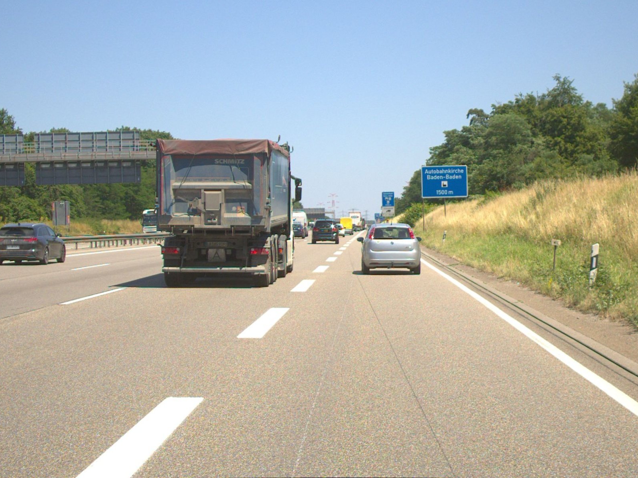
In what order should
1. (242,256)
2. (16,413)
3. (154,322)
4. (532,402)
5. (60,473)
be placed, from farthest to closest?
(242,256)
(154,322)
(532,402)
(16,413)
(60,473)

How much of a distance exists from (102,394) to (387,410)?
2576mm

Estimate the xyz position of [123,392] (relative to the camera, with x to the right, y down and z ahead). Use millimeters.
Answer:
(-1730, 1354, 12103)

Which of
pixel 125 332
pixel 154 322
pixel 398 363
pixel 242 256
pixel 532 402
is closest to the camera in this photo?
pixel 532 402

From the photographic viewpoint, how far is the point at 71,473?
328 inches

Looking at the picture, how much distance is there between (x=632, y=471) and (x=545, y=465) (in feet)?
1.82

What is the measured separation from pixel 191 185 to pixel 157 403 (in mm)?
18125

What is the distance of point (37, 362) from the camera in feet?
47.7

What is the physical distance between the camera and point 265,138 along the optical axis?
29.2 m

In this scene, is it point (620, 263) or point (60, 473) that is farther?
point (620, 263)

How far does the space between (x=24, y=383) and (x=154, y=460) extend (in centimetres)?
422

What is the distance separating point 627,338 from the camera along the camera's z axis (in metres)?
17.5

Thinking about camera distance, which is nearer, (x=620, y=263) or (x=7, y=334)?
(x=7, y=334)

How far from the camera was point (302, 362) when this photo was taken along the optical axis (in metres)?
14.7

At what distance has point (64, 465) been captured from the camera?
28.3 ft

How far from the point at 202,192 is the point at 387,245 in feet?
31.4

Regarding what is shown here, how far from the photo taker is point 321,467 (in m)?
8.49

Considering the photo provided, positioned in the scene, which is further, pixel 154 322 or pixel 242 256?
pixel 242 256

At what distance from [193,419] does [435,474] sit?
9.94 ft

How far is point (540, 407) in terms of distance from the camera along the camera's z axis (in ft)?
36.6

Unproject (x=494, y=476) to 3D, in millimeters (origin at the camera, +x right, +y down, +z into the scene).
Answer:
(1049, 1410, 8160)

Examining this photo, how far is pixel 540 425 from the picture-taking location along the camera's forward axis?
10244 mm

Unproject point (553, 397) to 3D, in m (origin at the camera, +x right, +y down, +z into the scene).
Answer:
(2.04, 1.37, 11.88)
